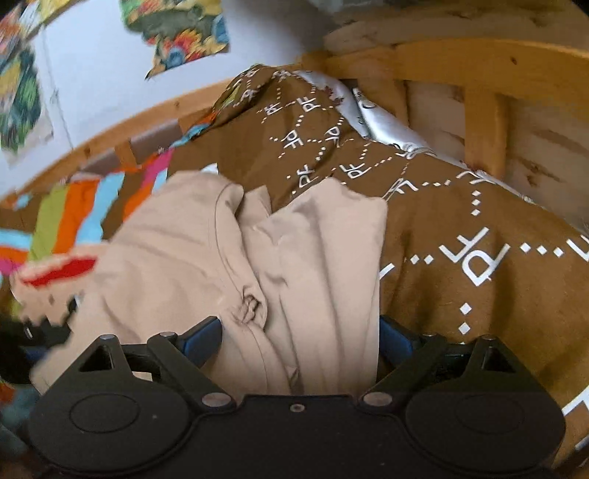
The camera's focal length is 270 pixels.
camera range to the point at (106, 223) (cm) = 44
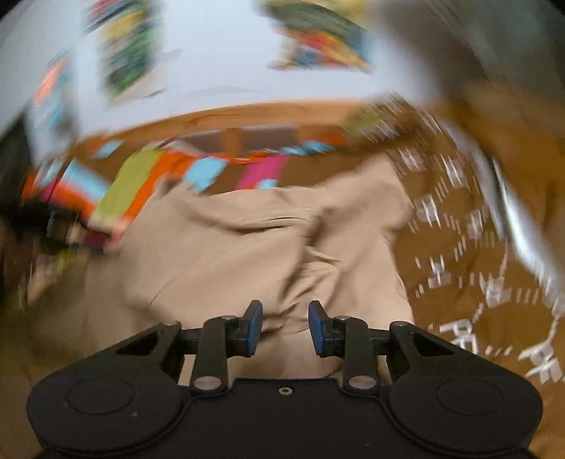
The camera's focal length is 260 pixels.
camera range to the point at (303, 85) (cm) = 57
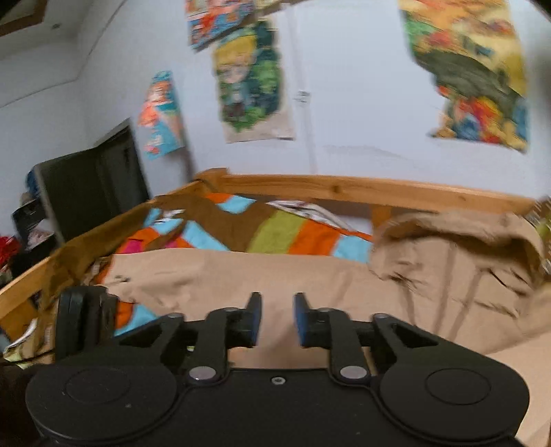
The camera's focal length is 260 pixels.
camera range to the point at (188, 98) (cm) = 82
